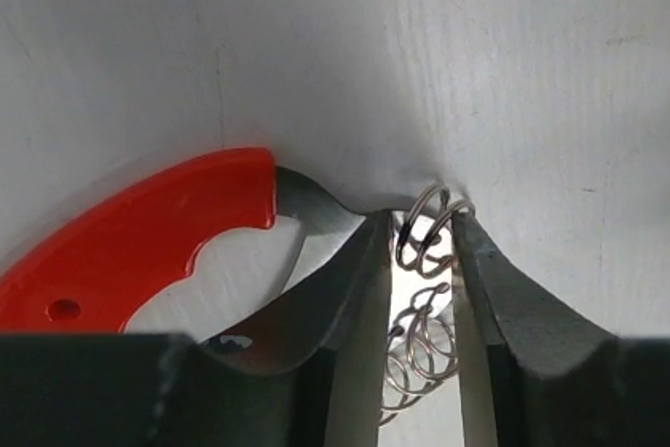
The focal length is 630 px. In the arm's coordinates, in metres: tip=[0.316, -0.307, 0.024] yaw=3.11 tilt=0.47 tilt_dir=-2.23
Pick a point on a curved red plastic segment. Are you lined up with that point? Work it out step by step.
Curved red plastic segment: pixel (83, 283)
Going straight down, the gripper lands at: (409, 202)
Gap right in the picture ≈ -0.078 m
Gap up in the picture ≈ -0.008 m
Picture right, in the arm's axes = (cos(yaw), sin(yaw)) = (cos(3.11), sin(3.11)) = (-1.000, 0.032)
Picture up, in the arm's axes = (-sin(yaw), cos(yaw)) = (-0.032, -1.000)
Move = gap right * picture right + gap up * picture up = -0.078 * (-1.000, 0.032) + (-0.008) * (-0.032, -1.000) = (0.078, 0.006) m
Goal = tip + move = (0.316, -0.307) + (0.078, 0.006) = (0.394, -0.301) m
Distance to move = sqrt(0.078^2 + 0.006^2) = 0.078 m
Lined up (within 0.02 m)? 0.078 >= 0.02, so no
